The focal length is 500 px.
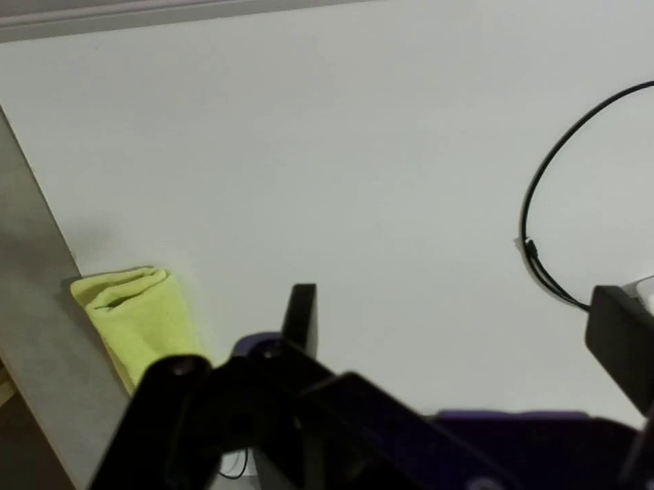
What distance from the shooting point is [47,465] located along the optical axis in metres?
0.87

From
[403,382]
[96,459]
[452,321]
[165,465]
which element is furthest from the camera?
[96,459]

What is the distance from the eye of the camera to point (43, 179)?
534mm

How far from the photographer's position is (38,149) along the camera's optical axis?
51.6cm

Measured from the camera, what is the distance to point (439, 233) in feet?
1.62

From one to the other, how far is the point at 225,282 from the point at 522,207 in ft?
1.06

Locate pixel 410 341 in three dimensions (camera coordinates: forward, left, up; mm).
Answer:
(573, -97, -113)

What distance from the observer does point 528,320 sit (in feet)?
1.75

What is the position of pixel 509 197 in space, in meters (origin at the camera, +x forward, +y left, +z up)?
(0.463, -0.174, 0.045)

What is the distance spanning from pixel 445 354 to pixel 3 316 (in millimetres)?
546

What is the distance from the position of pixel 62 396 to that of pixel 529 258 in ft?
2.11

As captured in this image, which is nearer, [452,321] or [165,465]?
[165,465]

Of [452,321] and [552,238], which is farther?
[452,321]

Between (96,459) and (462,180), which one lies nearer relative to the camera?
(462,180)

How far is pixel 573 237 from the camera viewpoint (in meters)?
0.47

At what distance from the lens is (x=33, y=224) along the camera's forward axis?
1.874 feet

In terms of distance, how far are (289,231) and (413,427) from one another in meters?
0.44

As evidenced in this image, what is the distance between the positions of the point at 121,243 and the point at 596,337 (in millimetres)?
511

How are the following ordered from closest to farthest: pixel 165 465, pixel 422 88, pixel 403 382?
pixel 165 465 → pixel 422 88 → pixel 403 382

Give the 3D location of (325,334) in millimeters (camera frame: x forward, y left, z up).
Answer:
(585, 1, -105)

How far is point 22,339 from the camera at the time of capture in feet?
2.21

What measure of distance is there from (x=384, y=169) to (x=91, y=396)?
527mm

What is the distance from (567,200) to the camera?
455mm
